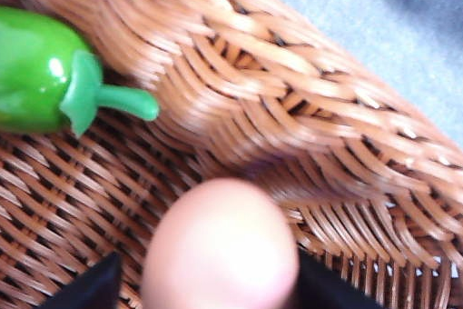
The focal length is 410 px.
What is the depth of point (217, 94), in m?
0.10
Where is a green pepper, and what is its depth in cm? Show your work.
Pixel: (2, 71)
Opposite edges: (25, 131), (39, 14)
Size in pixels = sqrt((39 - 25)**2 + (131 - 14)**2) = 118 px
Physical size ~ 2.9 cm
Distance from the camera = focal length * physical size / size in pixels = 410 * 2.9 / 118 = 10.1 cm
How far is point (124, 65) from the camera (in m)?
0.11
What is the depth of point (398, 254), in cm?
12.1
